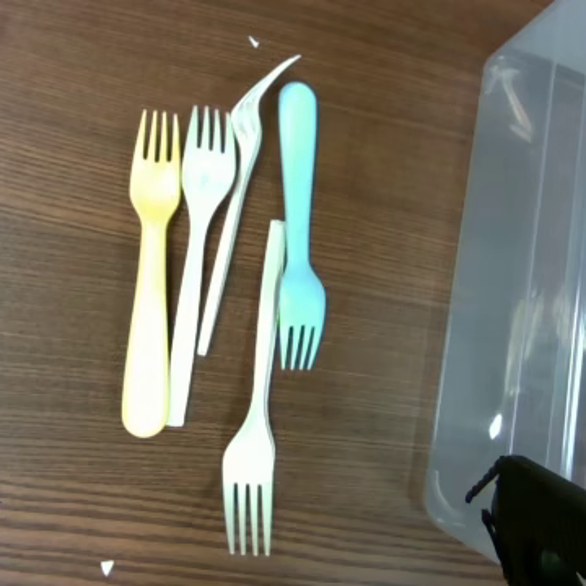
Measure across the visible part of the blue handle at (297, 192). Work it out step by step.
Real size ≈ 10.0 cm
Edge pixels: (297, 82), (297, 261)
Size in pixels = 261 − 82 = 179 px
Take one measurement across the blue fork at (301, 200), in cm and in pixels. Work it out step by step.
Real size ≈ 15.7 cm
Edge pixels: (301, 83), (301, 368)
Size in pixels = 368 − 83 = 285 px
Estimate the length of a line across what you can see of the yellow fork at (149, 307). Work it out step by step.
Real size ≈ 15.8 cm
Edge pixels: (145, 437), (157, 125)
Size in pixels = √((157 − 145)² + (437 − 125)²) = 312 px
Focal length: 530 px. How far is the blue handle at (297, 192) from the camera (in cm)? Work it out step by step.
Distance from the camera = focal length × real size / size in pixels = 530 × 10.0 / 179 = 29.6 cm
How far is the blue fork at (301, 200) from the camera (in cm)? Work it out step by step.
Distance from the camera = focal length × real size / size in pixels = 530 × 15.7 / 285 = 29.2 cm
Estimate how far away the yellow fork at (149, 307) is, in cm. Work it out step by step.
Distance from the camera = focal length × real size / size in pixels = 530 × 15.8 / 312 = 26.8 cm
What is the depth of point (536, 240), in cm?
25.2
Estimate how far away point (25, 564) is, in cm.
23.6
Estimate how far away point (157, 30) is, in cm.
28.3
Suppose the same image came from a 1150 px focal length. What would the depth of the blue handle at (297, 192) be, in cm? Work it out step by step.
Distance from the camera = focal length × real size / size in pixels = 1150 × 10.0 / 179 = 64.2 cm
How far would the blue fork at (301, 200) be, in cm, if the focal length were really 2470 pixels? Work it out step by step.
Distance from the camera = focal length × real size / size in pixels = 2470 × 15.7 / 285 = 136.1 cm
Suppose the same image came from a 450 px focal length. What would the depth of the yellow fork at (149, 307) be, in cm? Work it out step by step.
Distance from the camera = focal length × real size / size in pixels = 450 × 15.8 / 312 = 22.8 cm
